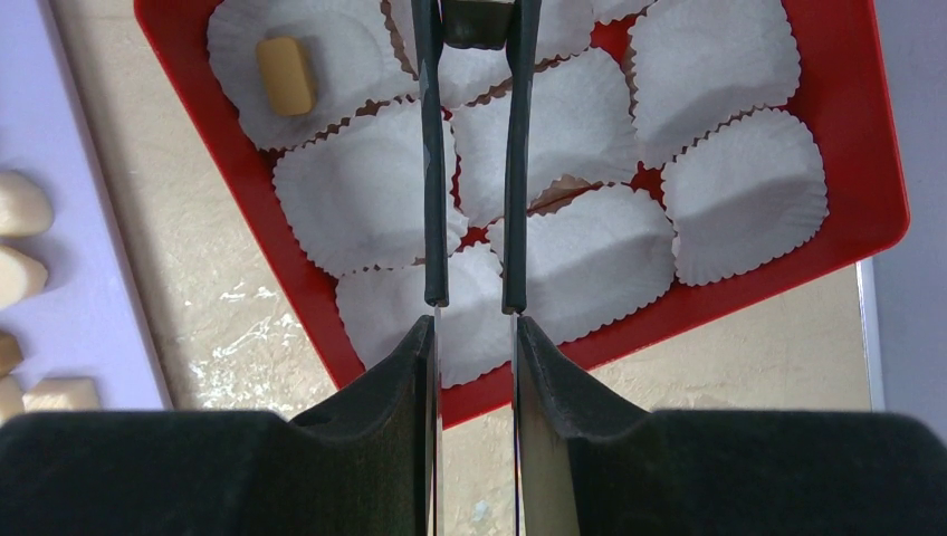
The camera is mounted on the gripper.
How far left or right should I steer the arm to line up with the red box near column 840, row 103? Answer: right by 157 mm
Estimate the distance from the camera to the lilac plastic tray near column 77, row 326. Answer: 247 mm
Which side would I find the lilac plastic tray on relative to my fingers, left or right? Answer: left
Let me know the depth of the red box. Answer: 208 mm
